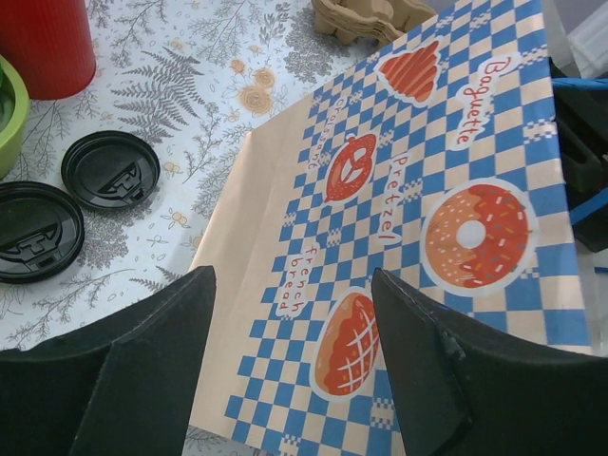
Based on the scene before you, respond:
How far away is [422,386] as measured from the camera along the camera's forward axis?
9.1cm

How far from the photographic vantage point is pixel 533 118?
0.167 metres

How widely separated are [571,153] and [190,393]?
0.198m

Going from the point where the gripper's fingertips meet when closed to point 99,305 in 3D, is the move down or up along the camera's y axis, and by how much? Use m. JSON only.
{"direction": "down", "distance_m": 0.052}

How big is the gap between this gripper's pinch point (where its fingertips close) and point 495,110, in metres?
0.131

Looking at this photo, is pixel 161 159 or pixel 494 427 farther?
pixel 161 159

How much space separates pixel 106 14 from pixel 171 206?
0.874ft

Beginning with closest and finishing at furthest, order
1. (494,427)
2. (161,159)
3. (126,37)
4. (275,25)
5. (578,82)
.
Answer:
(494,427), (578,82), (161,159), (126,37), (275,25)

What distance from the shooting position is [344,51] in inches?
23.04

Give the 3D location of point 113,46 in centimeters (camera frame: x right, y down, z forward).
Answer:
(-22.2, -22.4, 44.6)

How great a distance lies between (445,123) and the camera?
203 mm

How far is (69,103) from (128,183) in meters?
0.117

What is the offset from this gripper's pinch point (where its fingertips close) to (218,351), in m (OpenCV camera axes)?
(-0.053, 0.066, 0.113)

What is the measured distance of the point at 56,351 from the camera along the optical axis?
0.212 feet

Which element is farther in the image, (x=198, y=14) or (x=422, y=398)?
(x=198, y=14)

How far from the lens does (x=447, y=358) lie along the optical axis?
76 mm

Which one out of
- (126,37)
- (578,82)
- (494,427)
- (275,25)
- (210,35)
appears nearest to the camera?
(494,427)

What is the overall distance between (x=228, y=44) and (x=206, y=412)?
0.462 m

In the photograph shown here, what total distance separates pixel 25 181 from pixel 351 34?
1.541 ft

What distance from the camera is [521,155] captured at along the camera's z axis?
0.163 meters

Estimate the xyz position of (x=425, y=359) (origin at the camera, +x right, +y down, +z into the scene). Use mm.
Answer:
(31, 31, 89)

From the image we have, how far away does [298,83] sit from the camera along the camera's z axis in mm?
530

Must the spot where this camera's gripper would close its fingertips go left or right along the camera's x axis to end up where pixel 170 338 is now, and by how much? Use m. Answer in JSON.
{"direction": "left", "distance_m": 0.032}

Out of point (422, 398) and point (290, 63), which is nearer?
point (422, 398)

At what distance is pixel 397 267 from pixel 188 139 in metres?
0.334

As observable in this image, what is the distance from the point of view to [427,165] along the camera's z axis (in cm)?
19.9

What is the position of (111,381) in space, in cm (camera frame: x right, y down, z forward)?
(-3.4, 2.7, 6.7)
